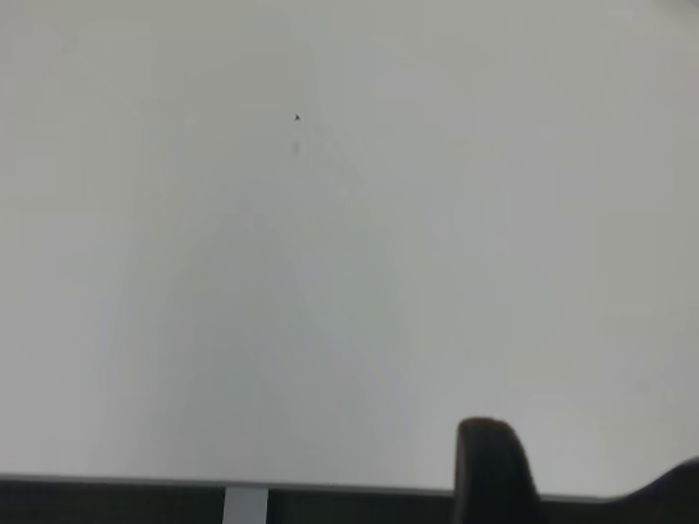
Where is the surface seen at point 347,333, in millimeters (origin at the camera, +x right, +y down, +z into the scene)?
(-1, 42, 499)

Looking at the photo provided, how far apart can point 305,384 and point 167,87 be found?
22.5cm

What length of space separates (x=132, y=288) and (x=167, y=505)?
0.876 metres

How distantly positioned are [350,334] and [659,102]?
0.256m

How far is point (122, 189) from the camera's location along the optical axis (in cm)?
53.8

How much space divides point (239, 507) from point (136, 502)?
0.163 metres

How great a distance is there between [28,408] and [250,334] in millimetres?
130

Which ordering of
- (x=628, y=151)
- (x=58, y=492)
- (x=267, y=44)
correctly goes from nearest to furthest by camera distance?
(x=628, y=151) → (x=267, y=44) → (x=58, y=492)

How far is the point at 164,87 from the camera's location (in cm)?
57.0

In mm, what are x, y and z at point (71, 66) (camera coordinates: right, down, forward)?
(-185, -131, 577)

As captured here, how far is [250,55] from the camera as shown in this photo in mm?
580

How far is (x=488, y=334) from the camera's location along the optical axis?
0.498 meters

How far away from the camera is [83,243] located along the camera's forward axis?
1.715 ft

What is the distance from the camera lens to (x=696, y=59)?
57.8 centimetres

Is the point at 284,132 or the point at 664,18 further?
the point at 664,18

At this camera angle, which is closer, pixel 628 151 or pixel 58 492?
pixel 628 151

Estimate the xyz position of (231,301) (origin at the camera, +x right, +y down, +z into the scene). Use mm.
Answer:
(-70, 23, 507)

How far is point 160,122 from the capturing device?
0.559 metres

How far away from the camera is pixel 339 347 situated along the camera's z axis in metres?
0.495

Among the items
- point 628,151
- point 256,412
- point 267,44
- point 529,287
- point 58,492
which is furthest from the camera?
point 58,492

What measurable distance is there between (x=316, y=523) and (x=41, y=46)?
0.894 m

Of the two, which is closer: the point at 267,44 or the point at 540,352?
the point at 540,352

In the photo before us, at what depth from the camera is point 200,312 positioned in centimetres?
50.4
